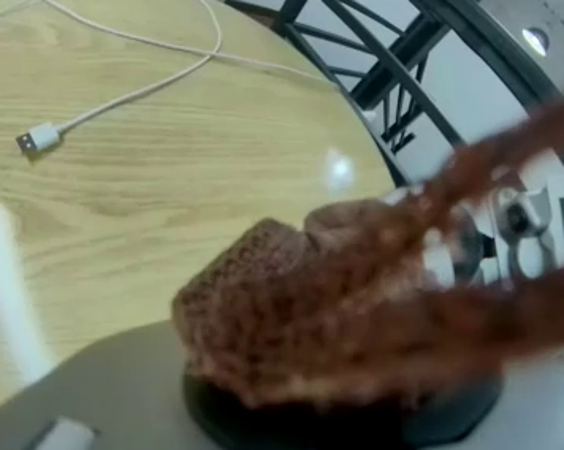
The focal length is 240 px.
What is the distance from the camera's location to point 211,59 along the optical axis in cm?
21.1

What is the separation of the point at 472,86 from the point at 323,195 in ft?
9.61

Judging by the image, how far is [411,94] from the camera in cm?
41.8

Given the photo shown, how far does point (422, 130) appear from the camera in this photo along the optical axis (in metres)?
2.57

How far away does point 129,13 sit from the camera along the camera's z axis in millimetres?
179

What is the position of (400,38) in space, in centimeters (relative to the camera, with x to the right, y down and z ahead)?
(58.4, -94.7, 88.8)

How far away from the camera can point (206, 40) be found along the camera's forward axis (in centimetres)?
21.7

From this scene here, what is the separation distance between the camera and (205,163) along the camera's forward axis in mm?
169

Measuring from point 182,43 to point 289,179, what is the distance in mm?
183

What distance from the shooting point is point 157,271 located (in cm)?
13.2

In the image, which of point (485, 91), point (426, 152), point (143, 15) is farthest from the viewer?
point (426, 152)

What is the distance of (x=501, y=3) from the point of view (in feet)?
4.70

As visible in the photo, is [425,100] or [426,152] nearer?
[425,100]

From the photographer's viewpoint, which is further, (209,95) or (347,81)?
(347,81)

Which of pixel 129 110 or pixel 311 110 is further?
pixel 311 110

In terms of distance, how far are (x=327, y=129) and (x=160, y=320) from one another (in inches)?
9.21

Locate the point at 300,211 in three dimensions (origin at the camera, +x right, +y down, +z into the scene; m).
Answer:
(0.014, -0.010, 0.190)

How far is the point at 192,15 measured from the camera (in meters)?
0.22

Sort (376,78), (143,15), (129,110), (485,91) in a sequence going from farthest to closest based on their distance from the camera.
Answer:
(485,91) → (376,78) → (143,15) → (129,110)

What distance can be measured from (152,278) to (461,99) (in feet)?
10.12

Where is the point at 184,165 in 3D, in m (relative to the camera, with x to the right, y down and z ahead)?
(-0.068, -0.039, 0.161)

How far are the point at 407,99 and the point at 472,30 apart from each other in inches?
82.97

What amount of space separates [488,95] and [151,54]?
302.0 cm
